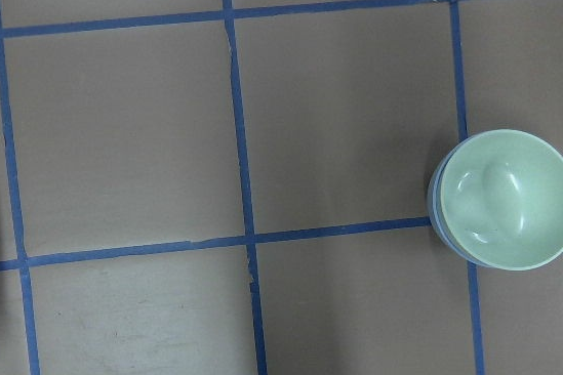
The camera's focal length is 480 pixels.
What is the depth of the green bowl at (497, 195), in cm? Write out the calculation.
Real size ~ 13.4 cm
Opposite edges: (498, 130), (498, 267)
Size in pixels = 267 - 130 = 137 px
Depth = focal length * real size / size in pixels = 480 * 13.4 / 137 = 46.9 cm
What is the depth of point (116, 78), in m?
0.497
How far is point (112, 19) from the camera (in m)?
0.495
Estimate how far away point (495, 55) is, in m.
0.514
